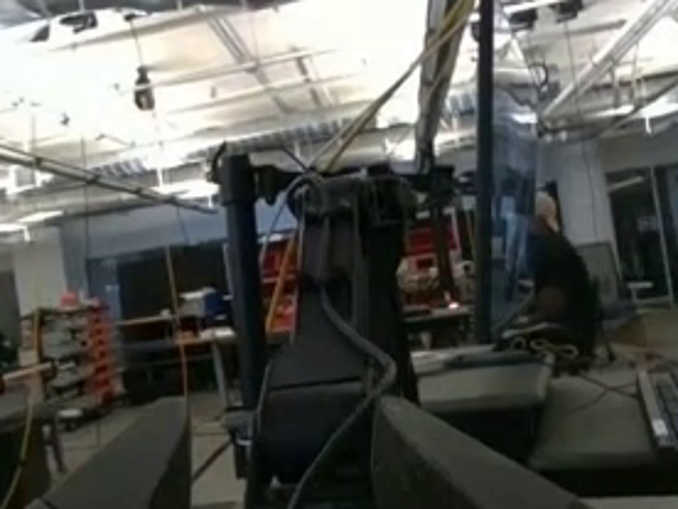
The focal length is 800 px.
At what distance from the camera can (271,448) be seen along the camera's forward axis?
44.0 centimetres

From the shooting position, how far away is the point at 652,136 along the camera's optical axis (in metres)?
5.358

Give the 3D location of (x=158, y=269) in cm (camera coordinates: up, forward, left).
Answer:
(-9.9, 531.6, 123.7)

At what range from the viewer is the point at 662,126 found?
5.362m

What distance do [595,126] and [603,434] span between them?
463.7cm

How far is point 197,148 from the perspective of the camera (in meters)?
5.495

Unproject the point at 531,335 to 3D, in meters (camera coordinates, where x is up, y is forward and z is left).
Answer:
(-0.142, 1.438, -0.325)

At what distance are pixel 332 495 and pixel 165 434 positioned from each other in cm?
34.1

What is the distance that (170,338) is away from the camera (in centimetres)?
521.6

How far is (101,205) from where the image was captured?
539.4 centimetres

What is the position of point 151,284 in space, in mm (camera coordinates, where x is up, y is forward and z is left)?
(-199, 5287, 1282)

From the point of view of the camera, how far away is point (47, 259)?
529.1cm

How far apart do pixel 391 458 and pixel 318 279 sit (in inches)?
17.11

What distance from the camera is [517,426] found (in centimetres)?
106.0

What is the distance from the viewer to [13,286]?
5188 mm
